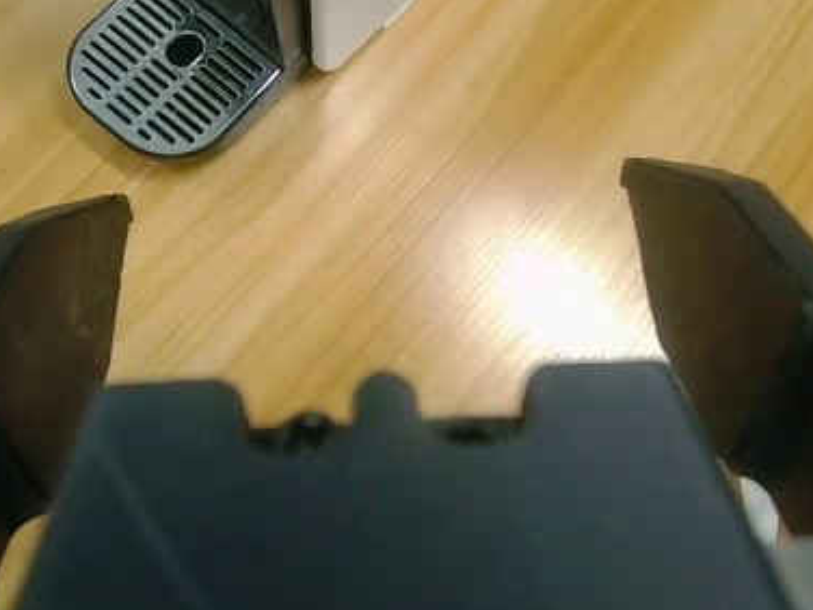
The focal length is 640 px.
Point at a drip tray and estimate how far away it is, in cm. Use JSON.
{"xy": [167, 74], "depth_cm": 30.5}
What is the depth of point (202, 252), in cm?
31.3
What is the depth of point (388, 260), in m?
0.320
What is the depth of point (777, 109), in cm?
35.8
